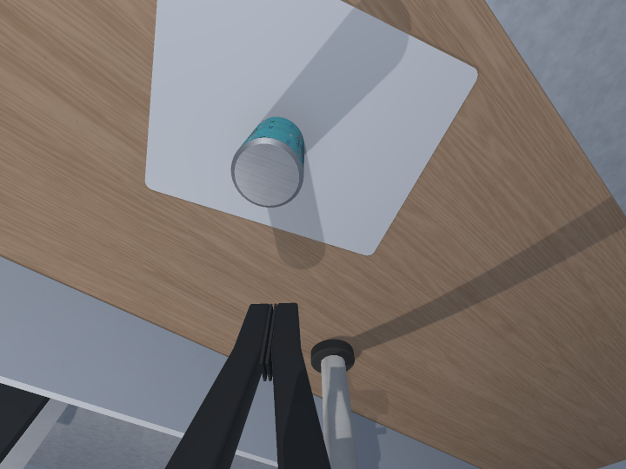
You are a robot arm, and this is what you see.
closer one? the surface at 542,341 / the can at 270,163 The can at 270,163.
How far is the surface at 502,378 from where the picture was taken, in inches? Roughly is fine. About 25 inches.
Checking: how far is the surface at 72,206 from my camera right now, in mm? About 394 millimetres.
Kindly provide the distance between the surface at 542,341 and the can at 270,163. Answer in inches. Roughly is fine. About 27 inches.
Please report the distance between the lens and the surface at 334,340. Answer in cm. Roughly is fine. About 55 centimetres.
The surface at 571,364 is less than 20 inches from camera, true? No.
